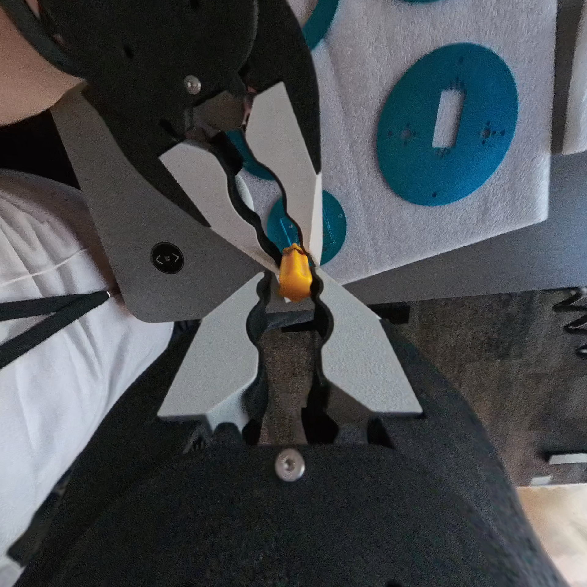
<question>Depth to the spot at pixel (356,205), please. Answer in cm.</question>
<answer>24.3 cm or so.</answer>
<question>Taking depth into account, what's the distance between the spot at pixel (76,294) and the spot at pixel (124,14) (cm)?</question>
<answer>I'd say 25.3 cm.</answer>
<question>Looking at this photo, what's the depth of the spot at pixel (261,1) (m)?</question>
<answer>The camera is 0.089 m from the spot at pixel (261,1).</answer>
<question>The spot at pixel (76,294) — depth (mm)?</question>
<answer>I'd estimate 252 mm.</answer>
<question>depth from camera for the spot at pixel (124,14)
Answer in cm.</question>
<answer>8.6 cm from the camera.</answer>
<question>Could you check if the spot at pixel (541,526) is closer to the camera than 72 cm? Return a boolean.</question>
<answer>False</answer>
